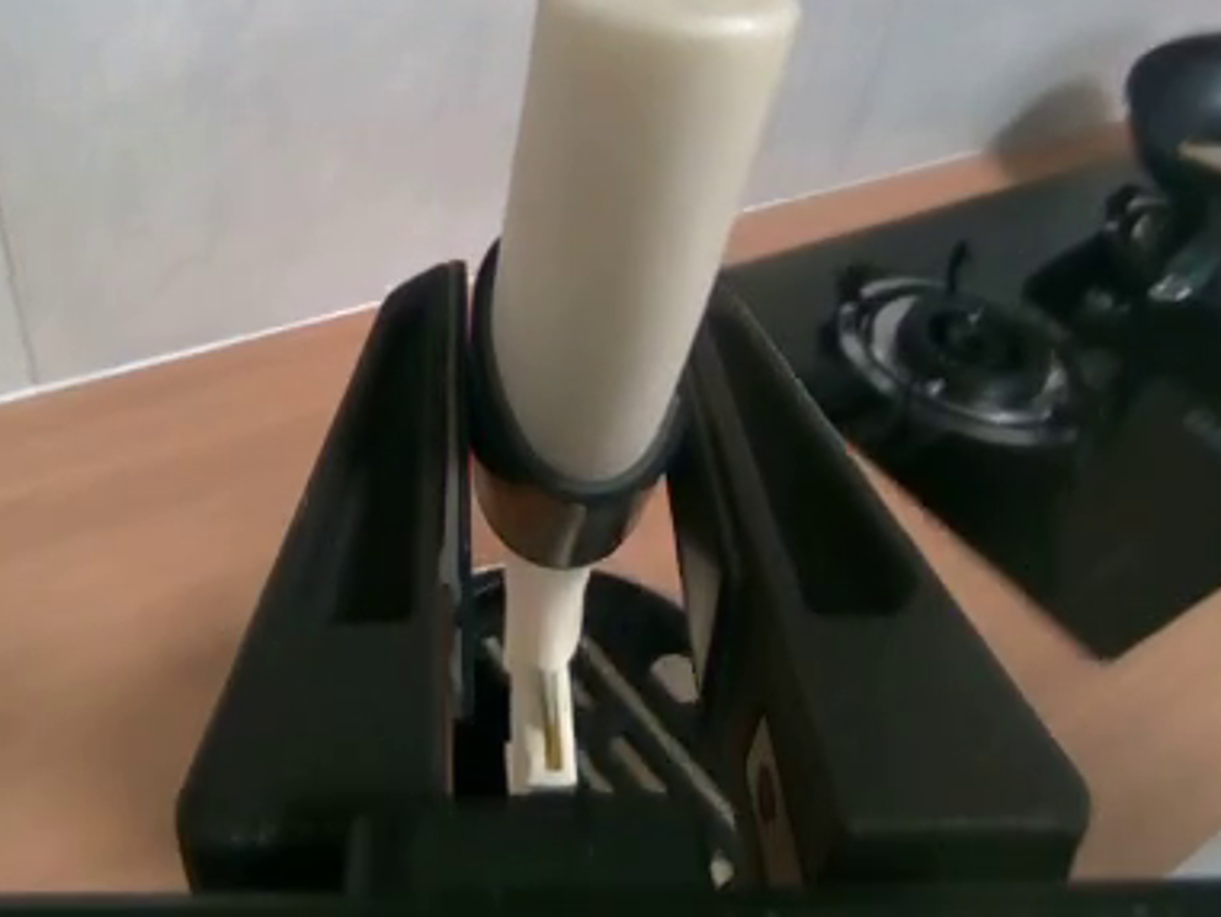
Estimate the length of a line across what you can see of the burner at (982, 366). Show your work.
Physical size: about 18.0 cm
Opposite edges: (836, 330), (1075, 390)
Apparent size = sqrt((1075 - 836)^2 + (390 - 330)^2) = 246 px
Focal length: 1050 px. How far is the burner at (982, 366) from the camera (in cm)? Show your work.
Depth = focal length * physical size / apparent size = 1050 * 18.0 / 246 = 76.8 cm
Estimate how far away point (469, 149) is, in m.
0.79
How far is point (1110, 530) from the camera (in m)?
0.68
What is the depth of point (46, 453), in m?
0.66
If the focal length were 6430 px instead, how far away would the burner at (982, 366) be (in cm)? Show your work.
Depth = focal length * physical size / apparent size = 6430 * 18.0 / 246 = 470.5 cm
